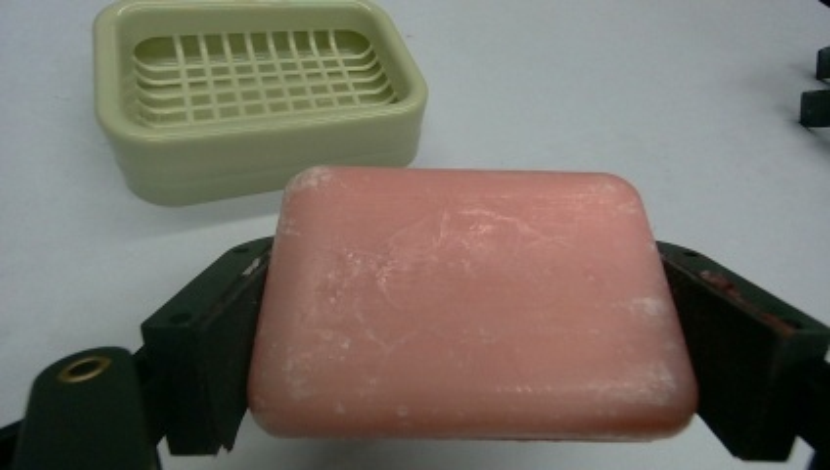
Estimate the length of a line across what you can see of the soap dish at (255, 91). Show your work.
True size ~ 11.7 cm
Opposite edges: (96, 102), (425, 102)
Size in pixels = 425 - 96 = 329 px
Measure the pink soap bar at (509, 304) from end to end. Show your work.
True size ~ 7.1 cm
Opposite edges: (264, 301), (671, 306)
Size in pixels = sqrt((671 - 264)**2 + (306 - 301)**2) = 407 px
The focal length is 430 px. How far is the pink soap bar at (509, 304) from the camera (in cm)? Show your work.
Distance from the camera = focal length * true size / size in pixels = 430 * 7.1 / 407 = 7.5 cm
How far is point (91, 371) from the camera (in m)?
0.06
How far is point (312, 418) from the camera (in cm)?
6.5
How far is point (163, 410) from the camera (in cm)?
6.4
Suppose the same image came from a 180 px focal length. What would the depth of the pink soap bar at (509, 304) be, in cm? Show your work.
Distance from the camera = focal length * true size / size in pixels = 180 * 7.1 / 407 = 3.1 cm
